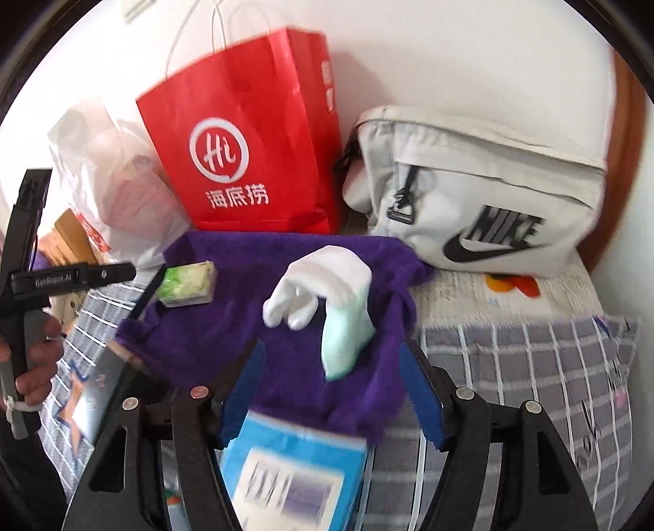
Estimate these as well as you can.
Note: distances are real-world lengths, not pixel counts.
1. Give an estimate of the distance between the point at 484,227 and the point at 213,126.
30.9 cm.
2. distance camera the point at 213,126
21.8 cm.
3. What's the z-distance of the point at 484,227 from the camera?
22.1 cm.
